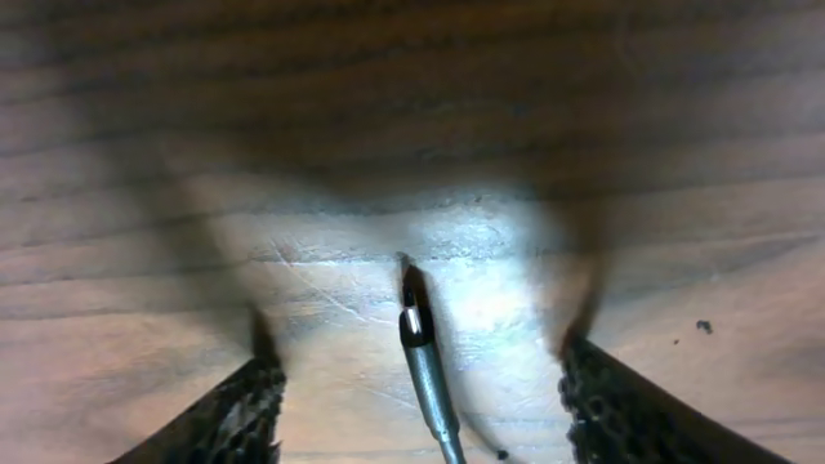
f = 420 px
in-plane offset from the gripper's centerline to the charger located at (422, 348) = Right by 3mm; up by 19mm
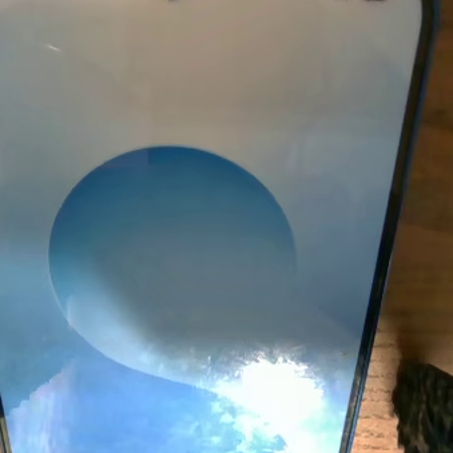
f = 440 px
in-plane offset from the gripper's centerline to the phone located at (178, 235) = Left by 1mm; up by 39mm
